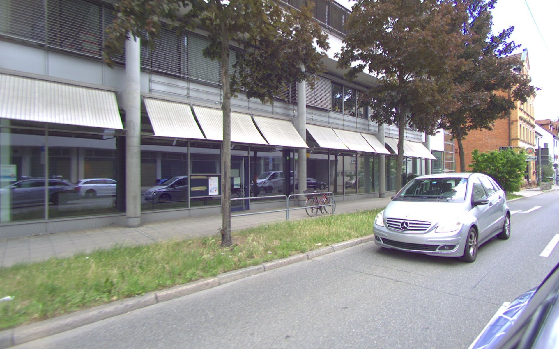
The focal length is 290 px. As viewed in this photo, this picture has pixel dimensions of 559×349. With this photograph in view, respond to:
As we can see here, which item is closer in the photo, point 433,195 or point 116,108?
point 433,195

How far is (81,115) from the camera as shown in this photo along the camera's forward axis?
7490 mm

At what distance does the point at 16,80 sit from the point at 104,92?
1.95 m

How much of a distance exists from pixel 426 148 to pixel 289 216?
17329mm

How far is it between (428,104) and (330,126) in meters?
5.47

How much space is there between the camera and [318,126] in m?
14.9

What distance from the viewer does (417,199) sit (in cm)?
598

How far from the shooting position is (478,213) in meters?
5.41

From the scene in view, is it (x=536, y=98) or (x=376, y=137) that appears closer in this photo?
(x=376, y=137)

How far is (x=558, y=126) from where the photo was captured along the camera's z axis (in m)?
62.6

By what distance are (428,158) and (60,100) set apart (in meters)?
24.1

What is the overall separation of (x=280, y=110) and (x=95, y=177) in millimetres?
8818

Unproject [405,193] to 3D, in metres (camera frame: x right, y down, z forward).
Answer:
(3.01, 0.49, 6.70)

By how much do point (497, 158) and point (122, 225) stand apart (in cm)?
2475

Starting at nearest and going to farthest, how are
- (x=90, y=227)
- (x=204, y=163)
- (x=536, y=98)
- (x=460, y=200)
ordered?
(x=460, y=200) < (x=90, y=227) < (x=204, y=163) < (x=536, y=98)

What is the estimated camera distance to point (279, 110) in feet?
44.3

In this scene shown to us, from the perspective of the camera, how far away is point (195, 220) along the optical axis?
9.66m

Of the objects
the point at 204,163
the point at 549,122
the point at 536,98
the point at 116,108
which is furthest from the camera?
the point at 549,122

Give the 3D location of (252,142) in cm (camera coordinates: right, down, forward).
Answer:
(-86, -105, 1083)

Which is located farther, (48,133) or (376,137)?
(376,137)

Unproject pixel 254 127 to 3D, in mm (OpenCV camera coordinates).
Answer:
(-864, -1706, 11703)

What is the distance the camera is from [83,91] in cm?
818

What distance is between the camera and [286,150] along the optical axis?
14492 millimetres
